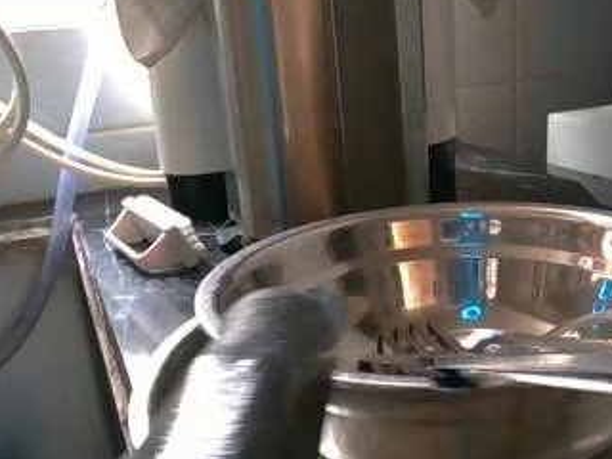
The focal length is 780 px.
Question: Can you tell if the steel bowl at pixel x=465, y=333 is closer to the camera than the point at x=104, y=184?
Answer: yes

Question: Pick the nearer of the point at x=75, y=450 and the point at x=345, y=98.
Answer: point at x=345, y=98

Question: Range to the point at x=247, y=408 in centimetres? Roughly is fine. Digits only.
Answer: 7

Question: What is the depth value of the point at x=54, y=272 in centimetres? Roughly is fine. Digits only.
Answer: 53

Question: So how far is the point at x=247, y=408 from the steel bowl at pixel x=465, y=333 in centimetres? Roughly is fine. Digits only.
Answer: 18

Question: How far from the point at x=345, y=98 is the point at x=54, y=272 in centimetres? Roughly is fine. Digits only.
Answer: 25

